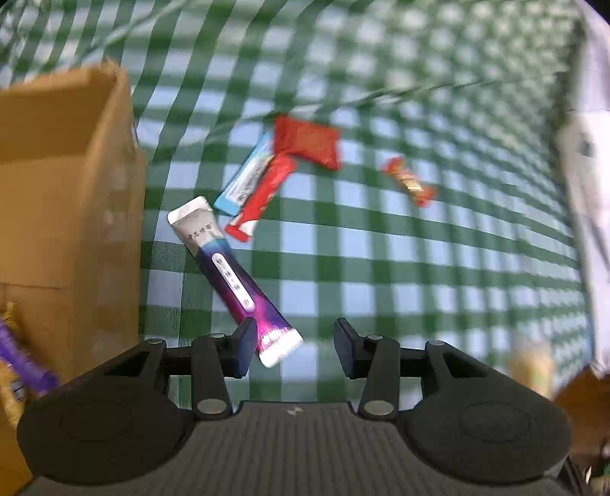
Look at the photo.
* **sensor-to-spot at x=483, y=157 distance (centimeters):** 39.1
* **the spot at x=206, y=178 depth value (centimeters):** 25.7
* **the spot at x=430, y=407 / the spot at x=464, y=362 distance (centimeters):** 3.1
